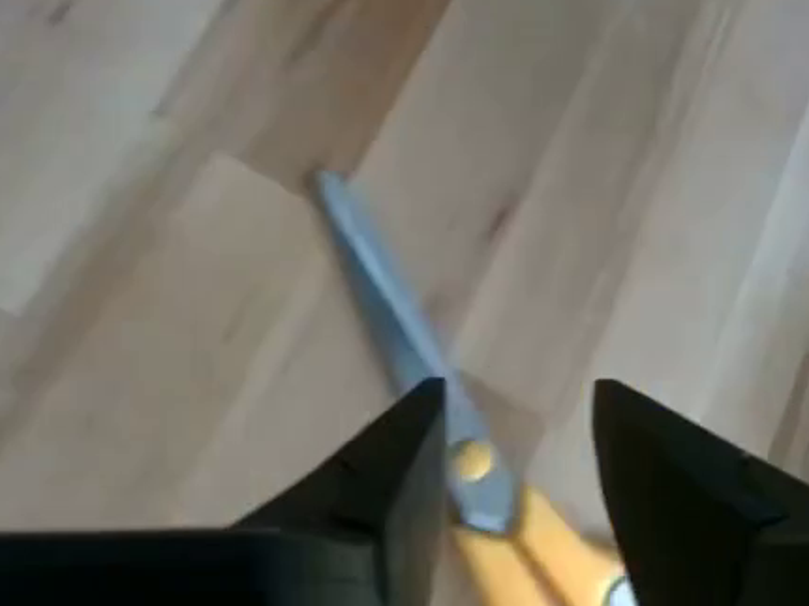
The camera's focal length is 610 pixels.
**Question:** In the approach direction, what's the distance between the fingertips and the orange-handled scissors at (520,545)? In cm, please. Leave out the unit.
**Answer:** 3.6

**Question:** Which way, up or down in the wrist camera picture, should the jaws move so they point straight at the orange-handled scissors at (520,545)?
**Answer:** down

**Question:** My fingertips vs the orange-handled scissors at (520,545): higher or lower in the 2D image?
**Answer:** higher

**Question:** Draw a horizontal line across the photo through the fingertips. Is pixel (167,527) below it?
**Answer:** yes

